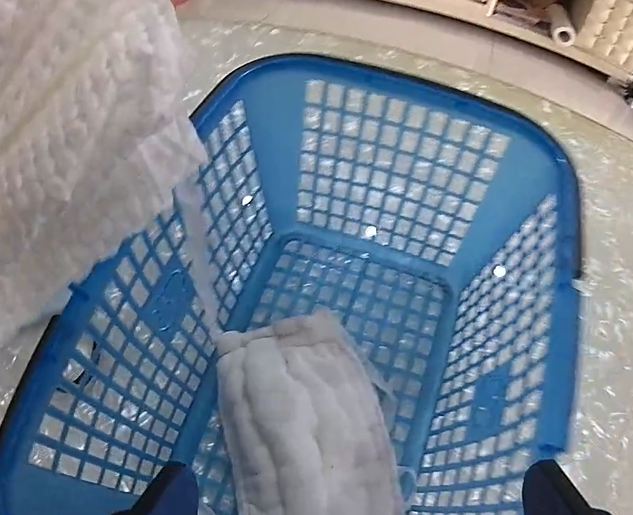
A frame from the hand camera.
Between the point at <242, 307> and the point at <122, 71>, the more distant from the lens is the point at <242, 307>.
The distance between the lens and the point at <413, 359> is 26.8cm.
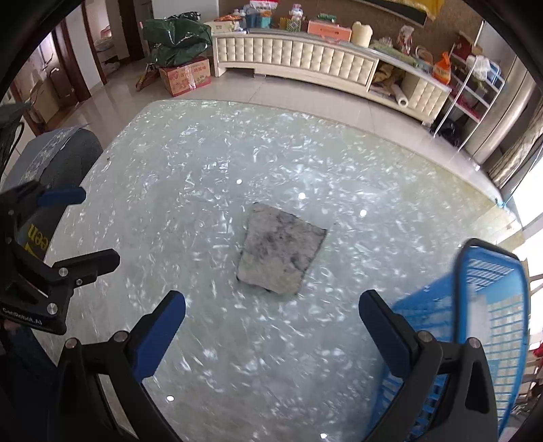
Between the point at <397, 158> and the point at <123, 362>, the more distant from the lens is the point at <397, 158>.
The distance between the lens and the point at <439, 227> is 25.5cm.
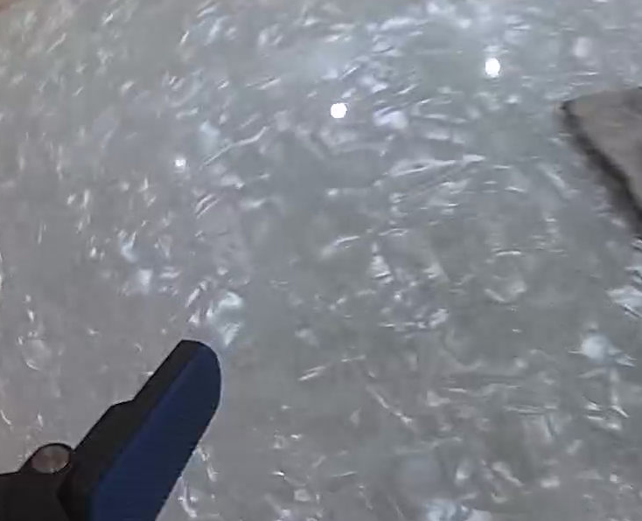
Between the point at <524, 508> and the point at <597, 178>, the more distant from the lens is the point at <597, 178>.
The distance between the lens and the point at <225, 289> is 22.6cm.
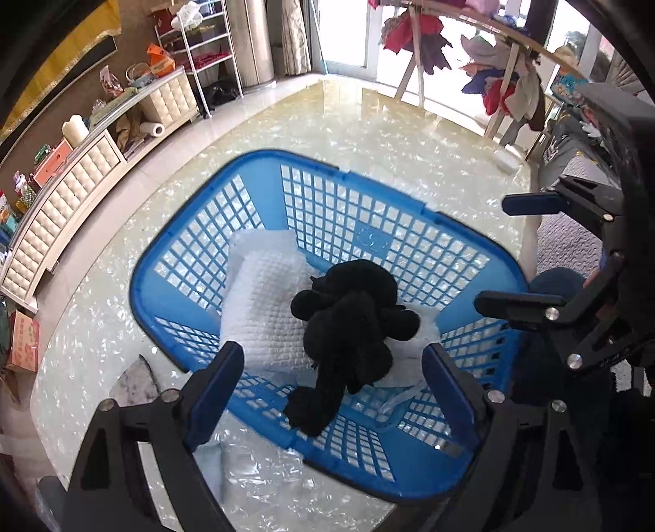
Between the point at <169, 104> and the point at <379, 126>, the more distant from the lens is the point at <169, 104>.
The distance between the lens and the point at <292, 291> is 20.8cm.
